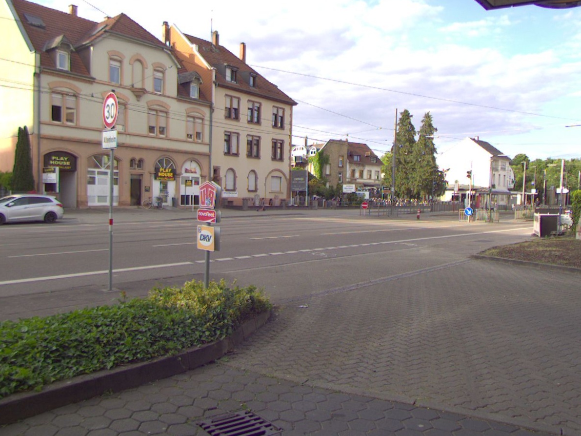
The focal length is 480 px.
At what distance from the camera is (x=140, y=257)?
12455 mm

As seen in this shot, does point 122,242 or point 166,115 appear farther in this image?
point 166,115

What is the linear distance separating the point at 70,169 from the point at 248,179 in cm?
1852

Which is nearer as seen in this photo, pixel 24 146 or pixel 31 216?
pixel 31 216

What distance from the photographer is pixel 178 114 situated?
136 feet

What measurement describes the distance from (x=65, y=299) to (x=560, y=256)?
11.2 metres

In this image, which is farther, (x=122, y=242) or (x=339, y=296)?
(x=122, y=242)

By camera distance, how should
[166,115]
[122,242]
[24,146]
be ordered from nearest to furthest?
[122,242]
[24,146]
[166,115]

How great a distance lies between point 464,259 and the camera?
44.0ft

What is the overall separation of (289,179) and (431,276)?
144 ft

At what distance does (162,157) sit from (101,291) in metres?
33.9

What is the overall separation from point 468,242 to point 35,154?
92.0 feet

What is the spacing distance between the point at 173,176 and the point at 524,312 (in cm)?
3745

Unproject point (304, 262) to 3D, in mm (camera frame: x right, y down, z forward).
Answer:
(343, 1115, 12651)

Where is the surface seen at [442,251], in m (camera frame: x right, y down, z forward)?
(4.84, 1.01, 15.56)

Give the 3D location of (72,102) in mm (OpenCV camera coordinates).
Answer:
(-15762, -7984, 34024)

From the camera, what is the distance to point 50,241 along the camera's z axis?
14.4 meters

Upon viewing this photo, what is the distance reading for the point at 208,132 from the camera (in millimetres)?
44042

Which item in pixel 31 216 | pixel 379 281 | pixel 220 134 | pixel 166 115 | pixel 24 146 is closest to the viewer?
pixel 379 281

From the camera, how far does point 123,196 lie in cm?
3745

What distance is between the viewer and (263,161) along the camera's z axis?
166 ft

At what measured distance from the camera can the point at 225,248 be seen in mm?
14606

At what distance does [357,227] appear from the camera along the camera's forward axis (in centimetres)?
2406
